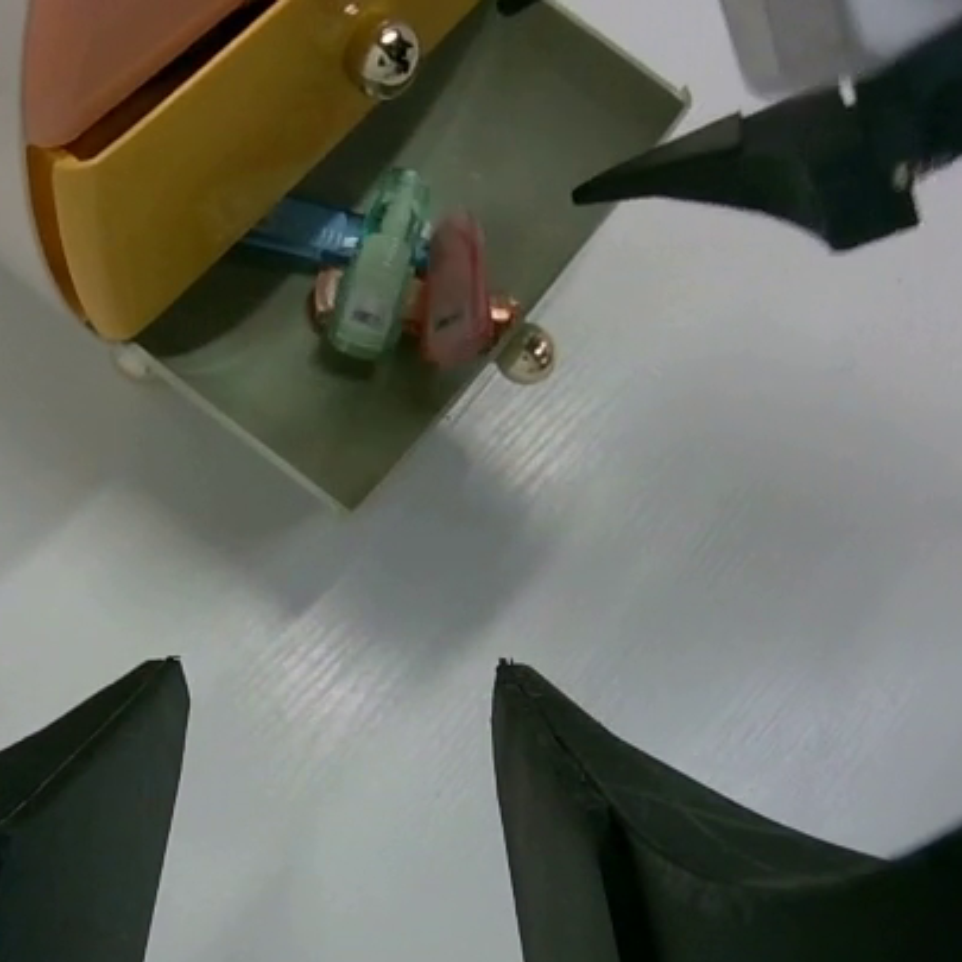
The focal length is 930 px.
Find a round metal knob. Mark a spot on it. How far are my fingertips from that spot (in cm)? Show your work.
Where the fingertips would meet: pixel (330, 687), depth ≈ 14.9 cm
Round metal knob: pixel (388, 48), depth ≈ 27.1 cm
Forward = object depth - fingertip depth = 27.1 - 14.9 = 12.2 cm
Right of the fingertips ≈ 1.1 cm
Down from the fingertips ≈ -17.2 cm
Distance = sqrt(forward^2 + right^2 + down^2) = sqrt(12.2^2 + 1.1^2 + (-17.2)^2) = 21.1 cm
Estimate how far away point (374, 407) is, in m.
0.37
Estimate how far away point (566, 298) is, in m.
0.42
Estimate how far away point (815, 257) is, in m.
0.45
